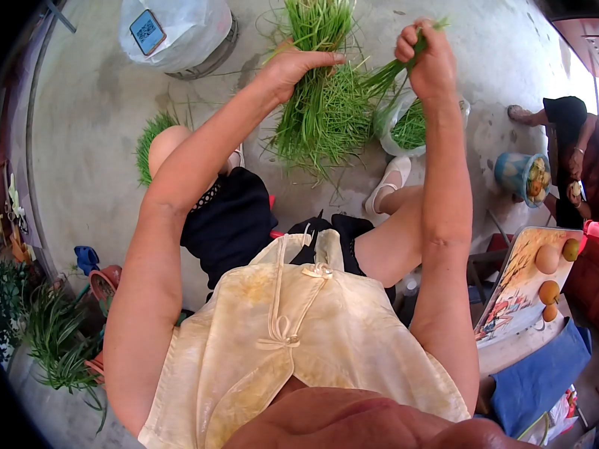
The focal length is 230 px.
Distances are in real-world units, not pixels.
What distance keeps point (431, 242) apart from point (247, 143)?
2.122 feet

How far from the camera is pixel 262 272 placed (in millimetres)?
306

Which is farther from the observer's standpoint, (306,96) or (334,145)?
(334,145)

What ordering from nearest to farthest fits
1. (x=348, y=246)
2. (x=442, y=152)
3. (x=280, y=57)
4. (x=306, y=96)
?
(x=280, y=57) < (x=442, y=152) < (x=306, y=96) < (x=348, y=246)

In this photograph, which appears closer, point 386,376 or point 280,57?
point 386,376

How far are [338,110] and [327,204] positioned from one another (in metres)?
0.34

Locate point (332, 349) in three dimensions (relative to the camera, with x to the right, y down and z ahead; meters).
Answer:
(0.029, 0.119, 0.195)

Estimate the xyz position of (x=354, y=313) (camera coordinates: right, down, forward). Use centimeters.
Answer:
(6.6, 11.0, 26.2)

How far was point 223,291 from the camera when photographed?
23.5cm

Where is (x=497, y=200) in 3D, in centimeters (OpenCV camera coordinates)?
(95.8, -11.3, 80.6)

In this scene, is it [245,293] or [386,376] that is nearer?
[386,376]

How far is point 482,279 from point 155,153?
1343mm

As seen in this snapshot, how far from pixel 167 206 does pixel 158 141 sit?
4.71 inches

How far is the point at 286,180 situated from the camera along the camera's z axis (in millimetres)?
789

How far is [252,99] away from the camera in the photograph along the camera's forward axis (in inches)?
9.88

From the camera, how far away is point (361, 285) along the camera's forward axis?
31.2cm

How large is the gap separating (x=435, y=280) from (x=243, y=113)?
33.2 centimetres

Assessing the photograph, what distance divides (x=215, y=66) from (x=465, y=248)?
2.910 feet

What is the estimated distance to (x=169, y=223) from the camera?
27.1cm

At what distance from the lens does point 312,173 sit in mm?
784

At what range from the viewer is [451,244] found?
291 mm

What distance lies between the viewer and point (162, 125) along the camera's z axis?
69.7 centimetres

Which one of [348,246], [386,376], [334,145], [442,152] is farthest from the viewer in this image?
[334,145]
